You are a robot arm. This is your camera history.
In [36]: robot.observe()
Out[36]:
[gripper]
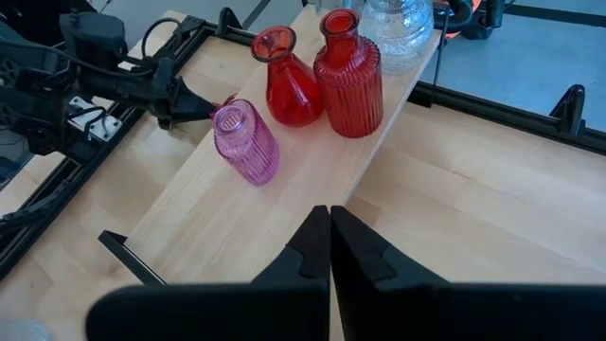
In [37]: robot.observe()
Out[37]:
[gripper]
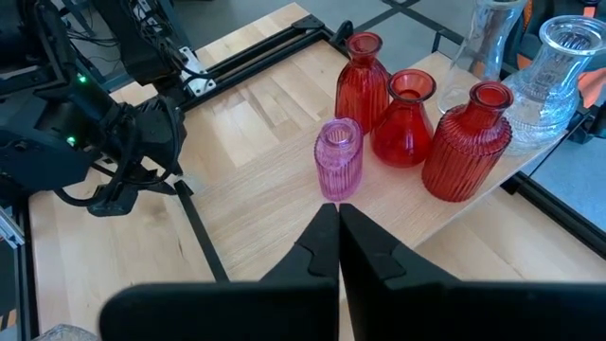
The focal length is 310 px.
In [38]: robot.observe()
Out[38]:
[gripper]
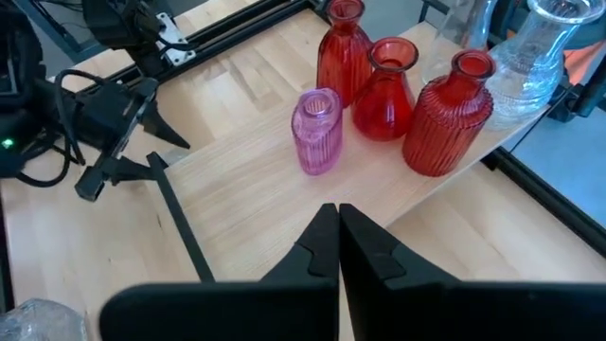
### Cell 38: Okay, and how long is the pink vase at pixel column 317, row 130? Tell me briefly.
Probably 3.5 inches.

